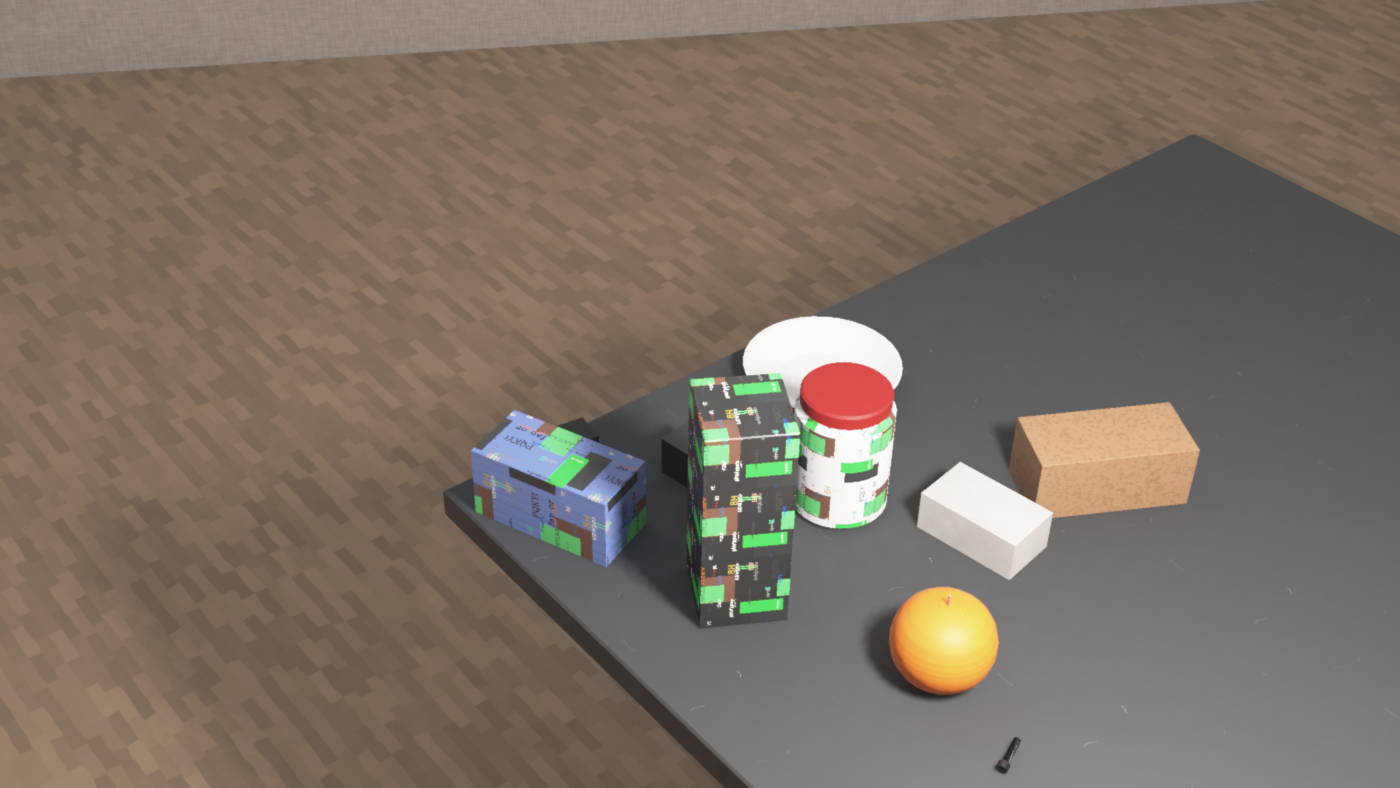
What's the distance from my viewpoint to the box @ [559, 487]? 1.41m
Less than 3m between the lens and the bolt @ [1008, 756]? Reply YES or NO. YES
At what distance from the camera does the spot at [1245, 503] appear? 1.51m
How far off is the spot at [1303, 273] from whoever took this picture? 1.79m
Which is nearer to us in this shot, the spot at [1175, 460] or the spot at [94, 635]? the spot at [1175, 460]
